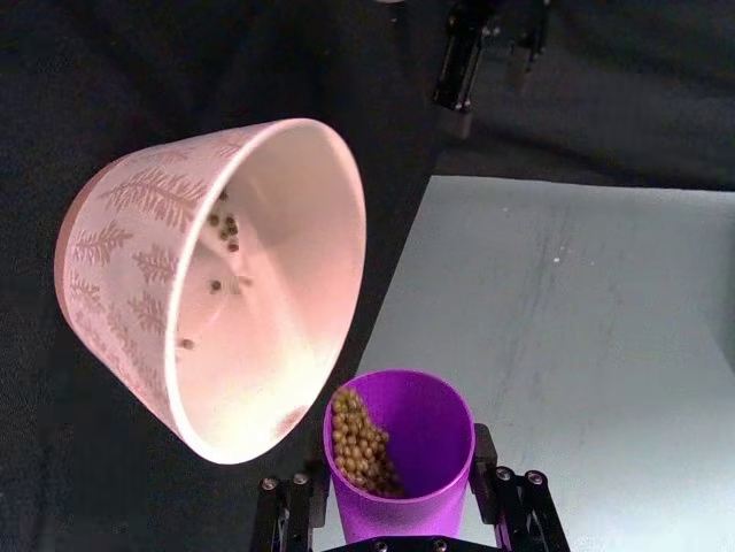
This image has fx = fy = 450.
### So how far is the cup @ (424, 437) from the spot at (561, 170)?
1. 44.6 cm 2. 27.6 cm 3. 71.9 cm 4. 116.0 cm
3.

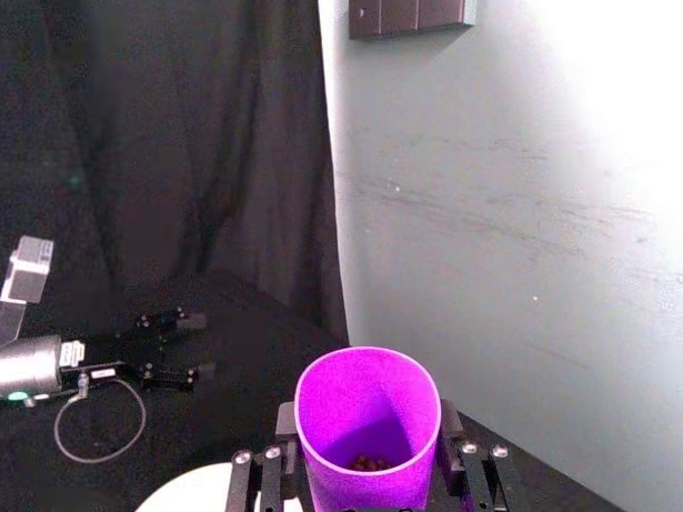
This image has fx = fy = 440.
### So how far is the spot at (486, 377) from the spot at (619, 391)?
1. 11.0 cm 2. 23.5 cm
2.

